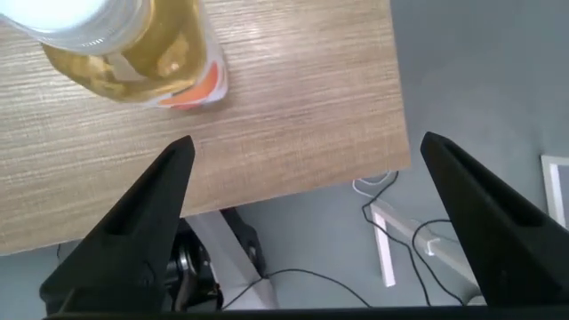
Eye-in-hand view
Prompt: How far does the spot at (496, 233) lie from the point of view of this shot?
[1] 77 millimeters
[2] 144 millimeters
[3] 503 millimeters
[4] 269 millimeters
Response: 1

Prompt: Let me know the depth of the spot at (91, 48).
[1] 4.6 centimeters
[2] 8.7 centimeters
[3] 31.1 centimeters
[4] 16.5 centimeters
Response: 2

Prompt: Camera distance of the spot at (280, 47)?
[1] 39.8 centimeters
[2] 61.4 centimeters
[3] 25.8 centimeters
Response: 3

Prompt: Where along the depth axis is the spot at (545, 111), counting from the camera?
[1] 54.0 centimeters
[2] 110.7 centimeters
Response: 2

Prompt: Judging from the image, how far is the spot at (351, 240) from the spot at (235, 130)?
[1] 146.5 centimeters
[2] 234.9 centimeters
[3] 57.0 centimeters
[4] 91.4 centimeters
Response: 4

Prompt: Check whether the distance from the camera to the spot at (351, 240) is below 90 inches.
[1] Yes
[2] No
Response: 1

